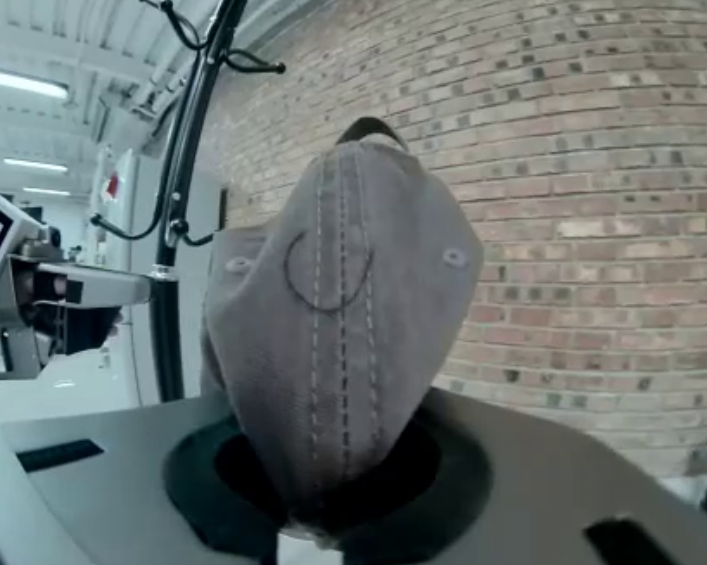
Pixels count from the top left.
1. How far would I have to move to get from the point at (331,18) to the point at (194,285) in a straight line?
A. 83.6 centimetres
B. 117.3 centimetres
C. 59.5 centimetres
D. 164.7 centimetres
D
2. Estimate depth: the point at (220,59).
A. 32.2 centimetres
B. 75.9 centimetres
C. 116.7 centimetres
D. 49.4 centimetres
A
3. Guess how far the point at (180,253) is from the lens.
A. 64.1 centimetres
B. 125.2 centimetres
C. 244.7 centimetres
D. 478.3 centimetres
B
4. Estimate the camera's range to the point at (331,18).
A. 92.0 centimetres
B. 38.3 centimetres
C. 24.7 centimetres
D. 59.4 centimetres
A
